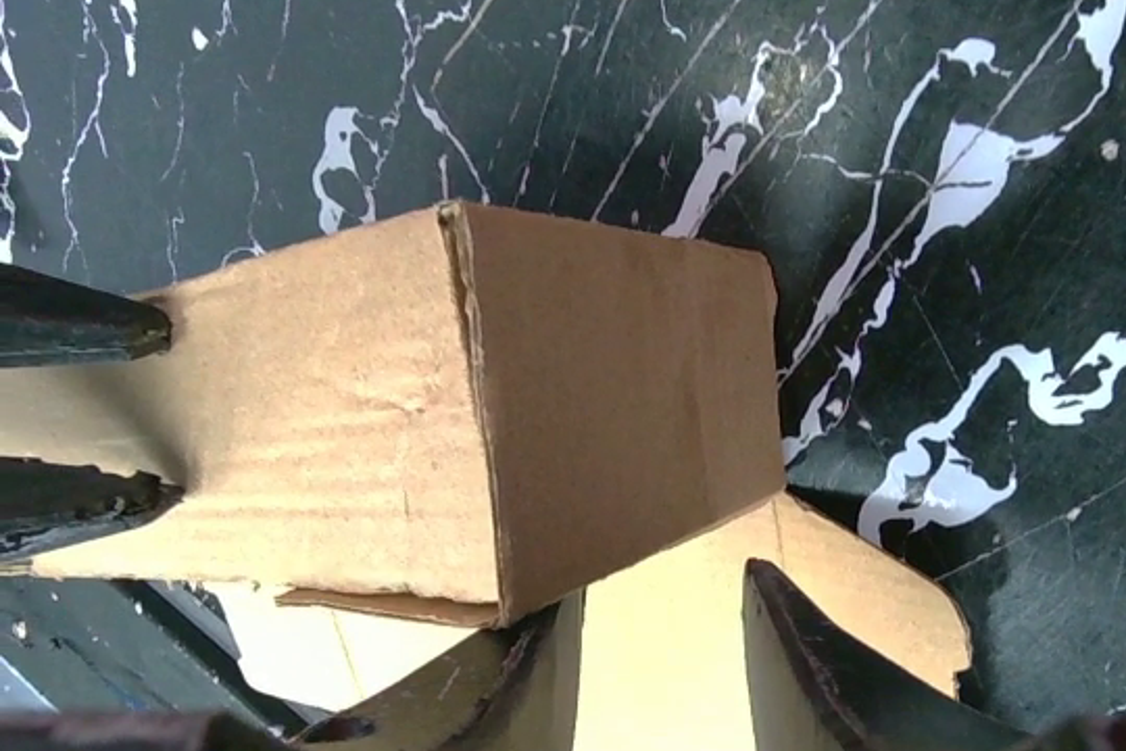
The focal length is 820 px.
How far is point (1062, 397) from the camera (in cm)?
15.2
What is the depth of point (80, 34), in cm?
24.5
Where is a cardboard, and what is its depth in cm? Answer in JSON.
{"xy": [443, 414], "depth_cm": 10.2}
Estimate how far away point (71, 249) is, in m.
0.284
